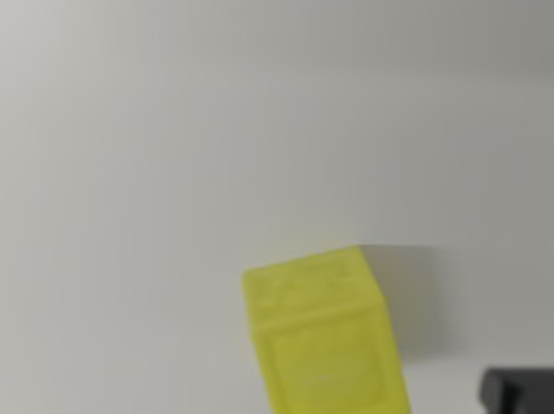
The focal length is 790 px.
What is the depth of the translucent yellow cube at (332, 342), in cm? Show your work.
True size ≈ 5.3 cm
Opposite edges: (259, 360), (390, 329)
Size in the image = √((390 − 259)² + (360 − 329)²) = 135 px
Depth = focal length × true size / size in the image = 790 × 5.3 / 135 = 31.0 cm
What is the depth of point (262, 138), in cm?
34.4
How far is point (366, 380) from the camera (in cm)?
31.9
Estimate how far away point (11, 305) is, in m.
0.370
